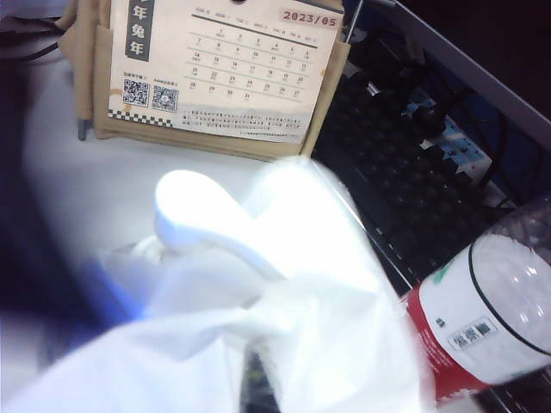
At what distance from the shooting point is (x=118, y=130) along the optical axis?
309 millimetres

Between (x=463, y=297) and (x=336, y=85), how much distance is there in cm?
21.0

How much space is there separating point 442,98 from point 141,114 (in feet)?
1.003

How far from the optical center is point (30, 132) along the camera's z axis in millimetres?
292

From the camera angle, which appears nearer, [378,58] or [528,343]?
[528,343]

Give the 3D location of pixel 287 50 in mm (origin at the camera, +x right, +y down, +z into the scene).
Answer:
(6, -119, 302)

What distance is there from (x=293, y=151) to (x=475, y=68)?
0.157m

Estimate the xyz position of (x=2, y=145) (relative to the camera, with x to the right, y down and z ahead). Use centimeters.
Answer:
(-19.7, -4.2, 27.7)

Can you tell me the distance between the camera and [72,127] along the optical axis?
1.015ft

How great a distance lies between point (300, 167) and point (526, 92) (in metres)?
0.182

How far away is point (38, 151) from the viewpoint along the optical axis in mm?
285

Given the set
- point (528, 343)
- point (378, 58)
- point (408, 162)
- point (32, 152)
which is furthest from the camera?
point (378, 58)

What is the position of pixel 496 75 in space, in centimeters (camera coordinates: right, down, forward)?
(15.9, -9.6, 29.0)

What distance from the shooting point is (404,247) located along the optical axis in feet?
1.024

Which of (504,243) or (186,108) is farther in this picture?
(186,108)

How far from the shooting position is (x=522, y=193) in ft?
1.468

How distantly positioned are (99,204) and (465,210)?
300mm

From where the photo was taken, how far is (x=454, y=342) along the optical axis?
0.609ft

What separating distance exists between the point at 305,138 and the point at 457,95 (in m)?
0.179

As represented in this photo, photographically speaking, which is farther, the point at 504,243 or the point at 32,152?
the point at 32,152

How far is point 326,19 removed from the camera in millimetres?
296

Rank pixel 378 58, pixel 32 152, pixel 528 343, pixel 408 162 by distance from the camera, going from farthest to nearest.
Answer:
1. pixel 378 58
2. pixel 408 162
3. pixel 32 152
4. pixel 528 343

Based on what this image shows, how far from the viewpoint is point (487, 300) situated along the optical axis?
0.170 metres
